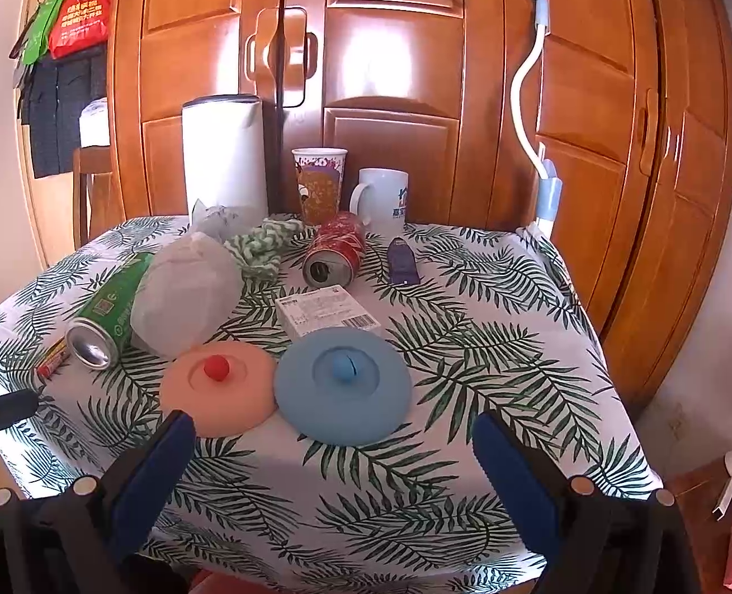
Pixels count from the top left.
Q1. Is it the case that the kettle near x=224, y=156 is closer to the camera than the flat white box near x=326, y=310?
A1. no

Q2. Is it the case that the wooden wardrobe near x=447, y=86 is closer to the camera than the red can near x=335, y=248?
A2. no

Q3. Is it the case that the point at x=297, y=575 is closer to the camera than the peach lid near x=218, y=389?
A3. no

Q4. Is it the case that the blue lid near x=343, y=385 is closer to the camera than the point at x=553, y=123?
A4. yes

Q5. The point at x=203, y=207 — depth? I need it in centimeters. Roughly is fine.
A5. 44 centimeters

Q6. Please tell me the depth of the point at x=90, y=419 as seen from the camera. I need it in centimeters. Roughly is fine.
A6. 20 centimeters

